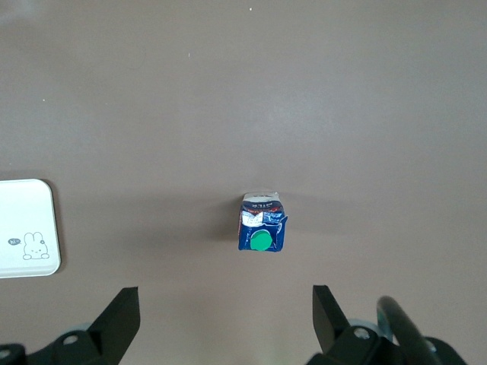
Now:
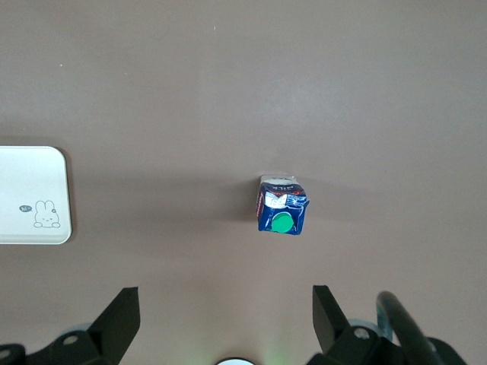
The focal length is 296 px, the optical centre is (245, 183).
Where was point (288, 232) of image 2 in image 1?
[267, 249]
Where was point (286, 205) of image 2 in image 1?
[263, 223]
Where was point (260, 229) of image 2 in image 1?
[240, 248]
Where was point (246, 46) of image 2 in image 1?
[220, 70]
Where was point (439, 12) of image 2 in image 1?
[402, 26]
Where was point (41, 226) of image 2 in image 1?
[30, 258]
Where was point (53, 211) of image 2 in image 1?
[42, 242]
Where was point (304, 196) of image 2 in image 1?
[281, 213]
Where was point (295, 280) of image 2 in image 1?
[287, 296]
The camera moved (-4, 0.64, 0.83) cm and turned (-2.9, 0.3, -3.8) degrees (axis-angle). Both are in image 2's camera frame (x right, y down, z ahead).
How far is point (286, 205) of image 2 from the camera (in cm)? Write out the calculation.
Match in image 1: (263, 223)
Lens distortion: small
With the camera's turn undone = (263, 223) rotated by (2.9, -0.3, 3.8) degrees = (259, 209)
Parallax in x = 259 - 286 = -27 px
Pixels from centre = 259 - 245 = 14 px
Depth = (focal length × move right - pixels from centre × move ahead) / parallax = (296 × (-4) - 14 × 0.83) / (-27) = (-1184 - 11.62) / (-27) = -1195.62 / (-27) = 44.3 cm
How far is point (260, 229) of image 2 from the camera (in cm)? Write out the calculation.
Match in image 1: (240, 248)
Lens distortion: small
With the camera's turn undone = (240, 248) rotated by (2.9, -0.3, 3.8) degrees = (235, 232)
Parallax in x = 235 - 260 = -25 px
Pixels from centre = 235 - 245 = -10 px
Depth = (focal length × move right - pixels from centre × move ahead) / parallax = (296 × (-4) - (-10) × 0.83) / (-25) = (-1184 - (-8.3)) / (-25) = -1175.7 / (-25) = 47.0 cm
